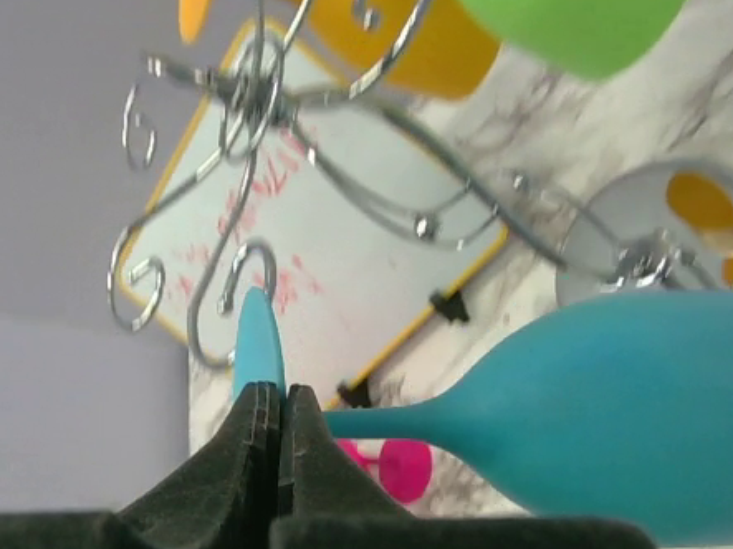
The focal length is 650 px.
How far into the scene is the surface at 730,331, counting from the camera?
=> The camera is 18.4 centimetres from the surface at 730,331.
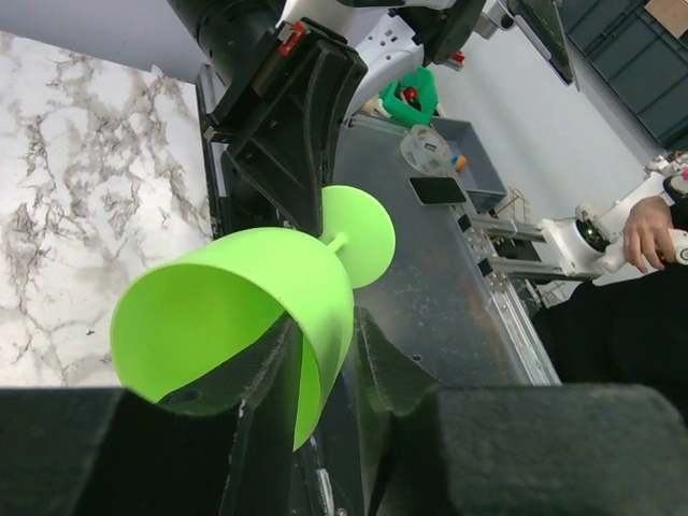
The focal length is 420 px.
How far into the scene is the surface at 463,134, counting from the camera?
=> The camera is 277.7 centimetres from the surface at 463,134.
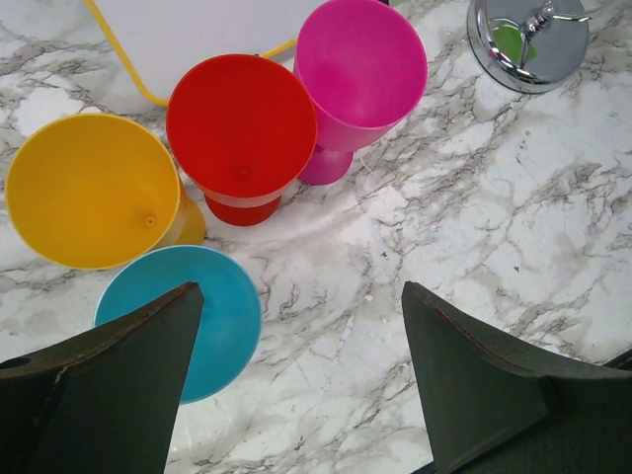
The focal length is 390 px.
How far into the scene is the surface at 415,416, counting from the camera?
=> The camera is 38.6 centimetres from the surface at 415,416.
